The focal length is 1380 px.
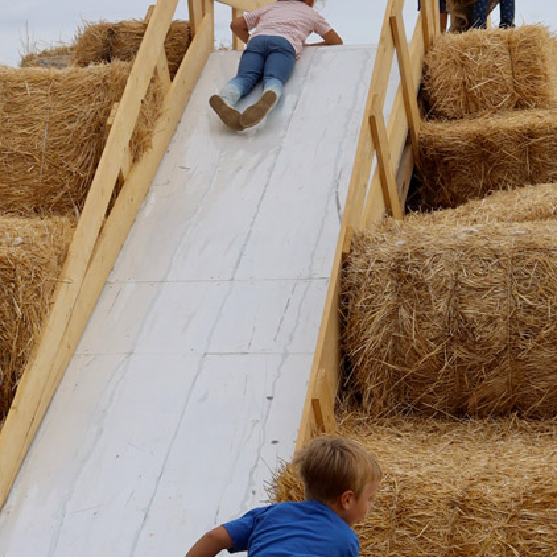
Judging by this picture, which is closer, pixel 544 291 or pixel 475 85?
pixel 544 291

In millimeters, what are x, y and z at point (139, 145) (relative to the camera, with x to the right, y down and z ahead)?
(-681, -648, 6761)

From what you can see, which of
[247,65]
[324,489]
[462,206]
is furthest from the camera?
[247,65]

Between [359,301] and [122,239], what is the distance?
148cm

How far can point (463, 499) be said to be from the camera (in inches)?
173

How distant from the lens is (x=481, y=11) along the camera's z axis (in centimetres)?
912

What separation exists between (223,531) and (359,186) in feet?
7.94

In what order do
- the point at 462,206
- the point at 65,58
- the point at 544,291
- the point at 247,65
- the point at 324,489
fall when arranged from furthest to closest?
1. the point at 65,58
2. the point at 247,65
3. the point at 462,206
4. the point at 544,291
5. the point at 324,489

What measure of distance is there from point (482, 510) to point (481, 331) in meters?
0.96

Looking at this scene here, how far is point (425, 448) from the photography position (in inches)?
194

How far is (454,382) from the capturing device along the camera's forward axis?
17.2 ft

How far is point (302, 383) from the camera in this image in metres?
5.36

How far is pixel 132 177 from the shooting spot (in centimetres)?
657

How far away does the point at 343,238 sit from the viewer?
5.48 metres

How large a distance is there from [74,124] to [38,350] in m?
1.99

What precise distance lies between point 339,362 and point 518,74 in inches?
113

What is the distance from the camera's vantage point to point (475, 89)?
302 inches

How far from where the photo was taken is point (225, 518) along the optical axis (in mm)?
4808

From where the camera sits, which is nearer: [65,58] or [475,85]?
[475,85]

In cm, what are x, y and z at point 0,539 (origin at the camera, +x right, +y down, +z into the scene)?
(-99, 93, 492)

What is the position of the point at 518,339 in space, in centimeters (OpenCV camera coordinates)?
(89, 23, 514)

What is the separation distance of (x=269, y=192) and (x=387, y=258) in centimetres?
136

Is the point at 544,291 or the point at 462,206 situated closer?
the point at 544,291
